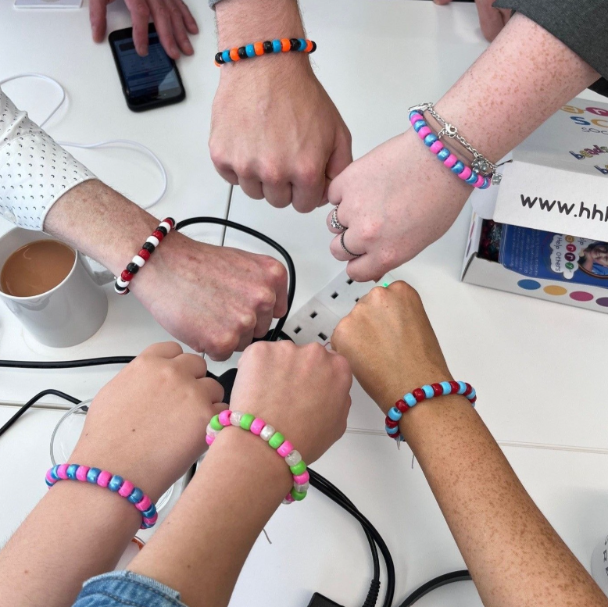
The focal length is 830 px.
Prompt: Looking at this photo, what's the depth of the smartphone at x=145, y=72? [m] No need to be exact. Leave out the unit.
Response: 0.75

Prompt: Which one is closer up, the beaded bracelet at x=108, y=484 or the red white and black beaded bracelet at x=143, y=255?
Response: beaded bracelet

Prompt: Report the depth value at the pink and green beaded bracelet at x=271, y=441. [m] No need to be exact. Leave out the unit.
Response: 0.48

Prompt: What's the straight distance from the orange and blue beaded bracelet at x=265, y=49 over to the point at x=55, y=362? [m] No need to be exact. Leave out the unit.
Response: 0.27

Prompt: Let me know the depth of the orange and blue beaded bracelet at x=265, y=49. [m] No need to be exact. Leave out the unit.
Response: 0.59

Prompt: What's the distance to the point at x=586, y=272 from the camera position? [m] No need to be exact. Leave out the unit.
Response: 0.61

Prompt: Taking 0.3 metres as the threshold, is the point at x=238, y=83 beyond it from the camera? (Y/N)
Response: Y

